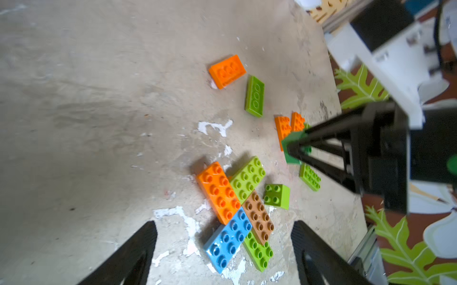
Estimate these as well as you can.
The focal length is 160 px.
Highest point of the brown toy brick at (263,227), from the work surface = 0.022 meters
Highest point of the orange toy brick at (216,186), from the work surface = 0.024 meters
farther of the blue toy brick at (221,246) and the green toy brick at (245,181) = The green toy brick
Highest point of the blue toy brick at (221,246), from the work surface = 0.023 meters
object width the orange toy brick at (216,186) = 0.032 meters
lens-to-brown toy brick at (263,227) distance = 0.219 meters
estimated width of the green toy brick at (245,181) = 0.032 meters
